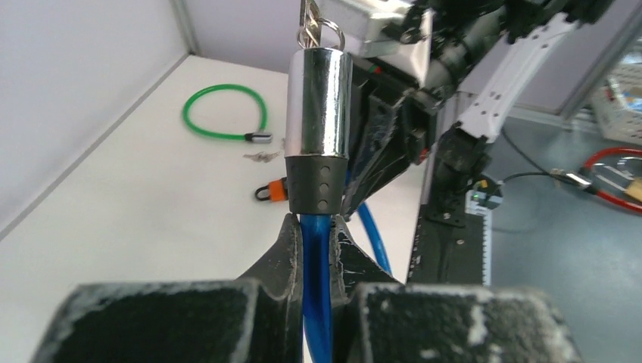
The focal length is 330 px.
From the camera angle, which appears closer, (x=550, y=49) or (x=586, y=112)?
(x=550, y=49)

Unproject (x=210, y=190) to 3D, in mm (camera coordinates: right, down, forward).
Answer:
(-222, 16, 645)

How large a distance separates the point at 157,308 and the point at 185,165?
27.86 inches

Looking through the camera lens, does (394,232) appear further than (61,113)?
No

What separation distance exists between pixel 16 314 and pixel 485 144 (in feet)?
2.57

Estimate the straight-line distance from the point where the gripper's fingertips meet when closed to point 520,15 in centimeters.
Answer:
25.4

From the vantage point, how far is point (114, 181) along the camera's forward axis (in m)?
0.66

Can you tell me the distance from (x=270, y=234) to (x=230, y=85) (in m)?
0.45

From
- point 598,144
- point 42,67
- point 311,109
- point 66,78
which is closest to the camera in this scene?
point 311,109

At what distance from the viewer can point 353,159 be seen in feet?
0.87

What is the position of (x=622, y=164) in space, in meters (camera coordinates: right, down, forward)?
(0.631, -0.039, 0.678)

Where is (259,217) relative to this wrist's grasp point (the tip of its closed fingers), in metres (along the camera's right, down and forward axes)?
(-0.117, 0.047, 0.461)

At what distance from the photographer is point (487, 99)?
0.50 m

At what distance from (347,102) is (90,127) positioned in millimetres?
806

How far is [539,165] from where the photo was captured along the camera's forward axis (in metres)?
0.69

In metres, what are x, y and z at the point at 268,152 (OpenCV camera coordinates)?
(-0.118, -0.066, 0.709)

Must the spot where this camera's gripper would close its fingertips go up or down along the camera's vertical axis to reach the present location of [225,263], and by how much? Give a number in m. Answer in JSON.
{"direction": "down", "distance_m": 0.121}

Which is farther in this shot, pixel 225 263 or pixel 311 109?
pixel 225 263

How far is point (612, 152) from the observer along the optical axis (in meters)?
0.70

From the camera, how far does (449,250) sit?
1.864 ft

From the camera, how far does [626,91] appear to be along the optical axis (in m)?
0.77

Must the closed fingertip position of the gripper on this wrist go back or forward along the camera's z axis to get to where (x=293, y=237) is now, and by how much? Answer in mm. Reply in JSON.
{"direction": "back", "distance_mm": 39}

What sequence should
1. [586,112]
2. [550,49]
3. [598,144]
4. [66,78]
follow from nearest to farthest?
1. [550,49]
2. [66,78]
3. [598,144]
4. [586,112]

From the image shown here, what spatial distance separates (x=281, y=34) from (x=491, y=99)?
582mm

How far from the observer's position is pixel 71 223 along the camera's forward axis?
0.60 meters

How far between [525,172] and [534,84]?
236 millimetres

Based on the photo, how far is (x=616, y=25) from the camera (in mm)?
626
